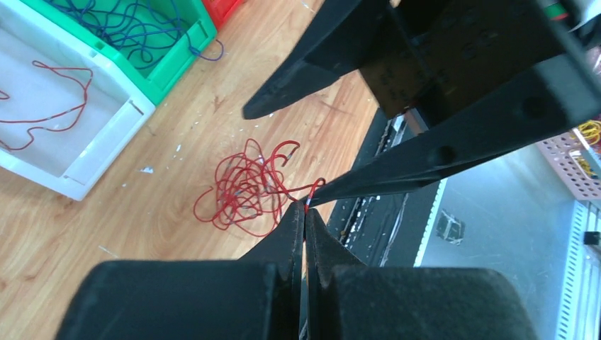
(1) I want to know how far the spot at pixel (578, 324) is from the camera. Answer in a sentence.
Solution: In camera coordinates, the spot at pixel (578, 324) has a depth of 58.5 cm.
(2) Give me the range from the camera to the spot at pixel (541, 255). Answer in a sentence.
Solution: From the viewpoint of this photo, the spot at pixel (541, 255) is 57.7 cm away.
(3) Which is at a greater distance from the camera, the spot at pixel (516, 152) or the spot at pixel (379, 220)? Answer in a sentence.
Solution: In terms of distance to the camera, between the spot at pixel (516, 152) and the spot at pixel (379, 220) the larger belongs to the spot at pixel (516, 152).
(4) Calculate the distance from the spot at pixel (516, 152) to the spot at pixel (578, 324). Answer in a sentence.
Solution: In the real scene, the spot at pixel (516, 152) and the spot at pixel (578, 324) are separated by 35.0 cm, point to point.
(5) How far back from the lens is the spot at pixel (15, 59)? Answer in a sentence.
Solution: From the lens, the spot at pixel (15, 59) is about 31.0 cm away.
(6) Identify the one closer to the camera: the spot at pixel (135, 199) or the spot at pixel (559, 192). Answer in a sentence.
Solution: The spot at pixel (135, 199) and the spot at pixel (559, 192) differ in depth, and the closer of them is the spot at pixel (135, 199).
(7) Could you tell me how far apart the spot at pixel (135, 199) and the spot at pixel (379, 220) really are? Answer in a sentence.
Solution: The Euclidean distance from the spot at pixel (135, 199) to the spot at pixel (379, 220) measures 32.2 cm.
